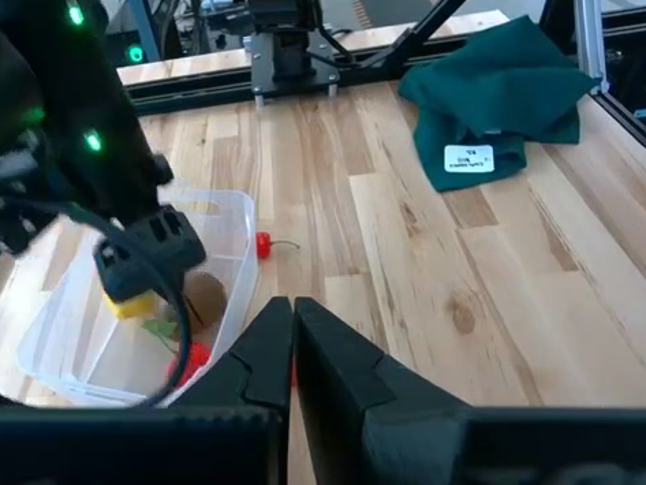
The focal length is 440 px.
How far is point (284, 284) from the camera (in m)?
0.43
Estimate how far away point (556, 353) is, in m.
0.34
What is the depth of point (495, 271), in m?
0.40
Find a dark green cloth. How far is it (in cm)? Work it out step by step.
Location: (496, 94)
Edge pixels: (415, 142), (574, 65)
Size in the image = √((574 - 415)² + (142 - 65)²) = 177 px
Physical size ≈ 20.3 cm
Distance from the camera = focal length × physical size / size in the image = 440 × 20.3 / 177 = 50.5 cm
